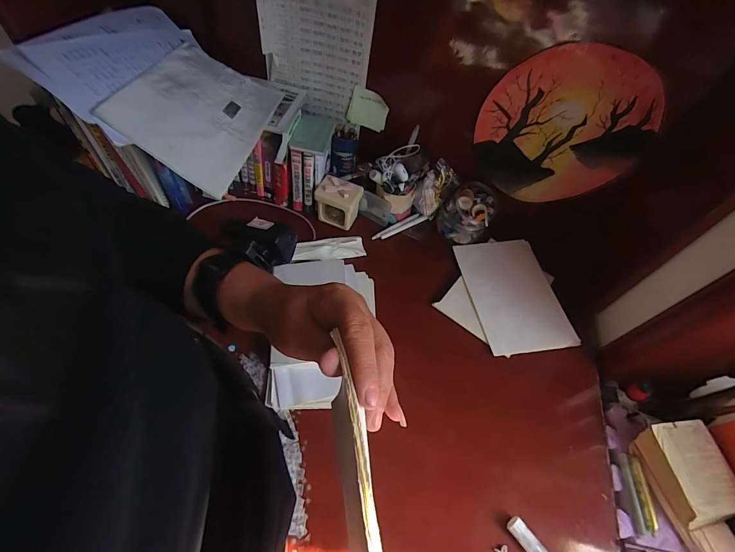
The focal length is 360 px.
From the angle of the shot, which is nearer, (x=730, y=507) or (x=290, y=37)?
(x=730, y=507)

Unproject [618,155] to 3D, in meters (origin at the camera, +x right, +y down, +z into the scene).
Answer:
(0.505, -0.242, 0.728)

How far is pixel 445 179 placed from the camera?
2.758ft

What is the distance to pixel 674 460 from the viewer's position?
22.05 inches

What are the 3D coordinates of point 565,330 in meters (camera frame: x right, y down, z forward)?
(0.401, 0.111, 0.733)

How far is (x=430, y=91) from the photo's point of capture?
1412 millimetres

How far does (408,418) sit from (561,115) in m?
0.64

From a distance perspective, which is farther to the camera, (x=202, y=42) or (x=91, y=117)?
(x=202, y=42)

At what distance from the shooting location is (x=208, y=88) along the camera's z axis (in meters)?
0.69

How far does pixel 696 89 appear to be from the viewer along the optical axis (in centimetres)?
62.9

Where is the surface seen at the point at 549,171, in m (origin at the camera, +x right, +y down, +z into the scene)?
(0.401, -0.229, 0.798)

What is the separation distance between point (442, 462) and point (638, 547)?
0.30 m

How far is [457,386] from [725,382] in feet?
1.44

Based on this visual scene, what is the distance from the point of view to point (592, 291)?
0.76m

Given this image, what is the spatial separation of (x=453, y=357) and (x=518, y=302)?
194mm

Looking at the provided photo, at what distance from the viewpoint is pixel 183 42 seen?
2.292ft

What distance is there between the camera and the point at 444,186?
84.1 cm

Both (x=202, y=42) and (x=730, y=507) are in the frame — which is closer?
(x=730, y=507)

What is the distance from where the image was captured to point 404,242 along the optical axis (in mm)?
845

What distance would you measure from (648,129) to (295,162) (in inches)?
26.57

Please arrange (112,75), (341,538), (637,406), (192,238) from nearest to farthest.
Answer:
1. (192,238)
2. (341,538)
3. (112,75)
4. (637,406)

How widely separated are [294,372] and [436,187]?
51.4 cm

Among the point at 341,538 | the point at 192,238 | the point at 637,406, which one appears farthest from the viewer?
the point at 637,406
